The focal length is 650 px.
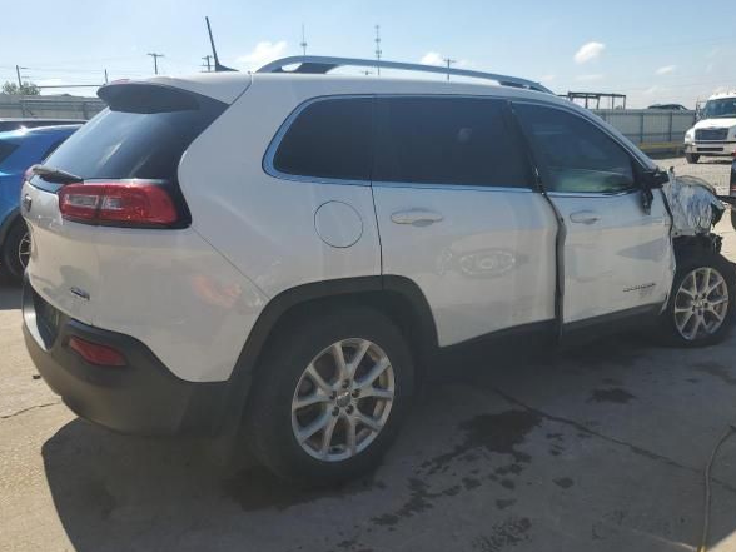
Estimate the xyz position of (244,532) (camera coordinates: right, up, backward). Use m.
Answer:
(-0.49, -1.03, -2.62)

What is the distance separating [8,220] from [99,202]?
4600 millimetres

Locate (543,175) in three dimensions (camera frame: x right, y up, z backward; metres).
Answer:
(0.95, 0.54, -3.51)

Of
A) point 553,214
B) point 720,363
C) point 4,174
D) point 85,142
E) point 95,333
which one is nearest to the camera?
point 95,333

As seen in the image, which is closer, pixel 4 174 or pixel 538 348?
pixel 538 348

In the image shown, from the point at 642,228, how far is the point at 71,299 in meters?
3.21

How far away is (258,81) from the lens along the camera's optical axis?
8.89ft

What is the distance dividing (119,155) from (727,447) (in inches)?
125

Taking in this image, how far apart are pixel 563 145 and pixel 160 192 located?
2.37m

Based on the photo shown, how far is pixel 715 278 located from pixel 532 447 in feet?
7.87

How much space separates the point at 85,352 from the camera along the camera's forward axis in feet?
8.10

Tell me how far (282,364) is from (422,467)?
958 millimetres

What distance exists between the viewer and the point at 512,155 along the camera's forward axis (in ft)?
11.2

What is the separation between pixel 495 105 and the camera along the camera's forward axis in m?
3.44

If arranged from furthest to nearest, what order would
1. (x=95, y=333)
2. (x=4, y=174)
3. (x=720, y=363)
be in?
(x=4, y=174)
(x=720, y=363)
(x=95, y=333)

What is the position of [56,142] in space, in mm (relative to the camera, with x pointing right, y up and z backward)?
(-3221, 1387, -6764)

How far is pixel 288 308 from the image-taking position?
262 cm

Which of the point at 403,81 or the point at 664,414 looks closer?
the point at 403,81

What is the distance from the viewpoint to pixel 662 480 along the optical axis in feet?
9.83

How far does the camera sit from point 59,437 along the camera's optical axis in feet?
11.0

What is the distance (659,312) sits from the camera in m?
4.29

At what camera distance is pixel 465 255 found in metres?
3.09

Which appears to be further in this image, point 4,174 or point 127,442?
point 4,174
